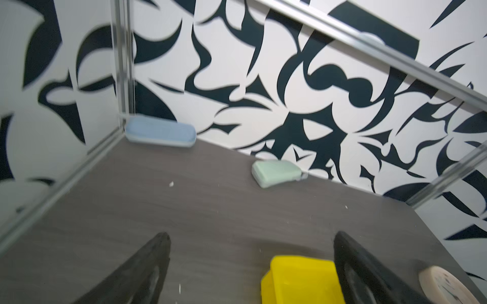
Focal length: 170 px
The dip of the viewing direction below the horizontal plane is 34°.
